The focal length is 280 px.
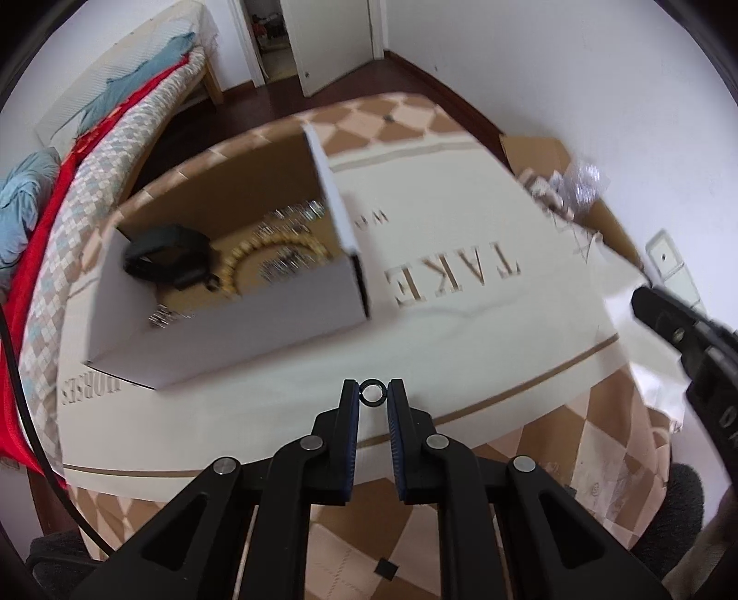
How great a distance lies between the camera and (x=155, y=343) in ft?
0.371

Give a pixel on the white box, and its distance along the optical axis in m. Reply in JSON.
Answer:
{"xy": [258, 319], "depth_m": 0.129}

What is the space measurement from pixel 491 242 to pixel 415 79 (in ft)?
5.476

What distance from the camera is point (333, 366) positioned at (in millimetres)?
167

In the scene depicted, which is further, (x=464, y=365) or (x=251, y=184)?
(x=251, y=184)

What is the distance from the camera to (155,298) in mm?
195

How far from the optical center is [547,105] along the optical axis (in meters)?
0.552

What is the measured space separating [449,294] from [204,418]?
0.606ft

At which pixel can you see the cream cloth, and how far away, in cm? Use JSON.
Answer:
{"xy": [461, 331], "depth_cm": 17.0}

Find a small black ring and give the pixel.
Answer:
(373, 393)

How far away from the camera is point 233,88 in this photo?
52.38 inches

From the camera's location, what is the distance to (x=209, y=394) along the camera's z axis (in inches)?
6.43

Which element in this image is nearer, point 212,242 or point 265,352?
point 265,352

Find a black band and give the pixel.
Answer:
[168, 253]

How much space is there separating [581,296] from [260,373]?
23.7 cm

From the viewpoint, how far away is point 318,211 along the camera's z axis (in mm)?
213

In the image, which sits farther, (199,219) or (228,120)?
(228,120)

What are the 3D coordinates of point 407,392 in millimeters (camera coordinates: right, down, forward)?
(21, 46, 158)

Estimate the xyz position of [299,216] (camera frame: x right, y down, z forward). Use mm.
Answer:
(-58, -78, 214)

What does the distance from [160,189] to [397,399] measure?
381 mm

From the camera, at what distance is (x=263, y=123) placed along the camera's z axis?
1.105m
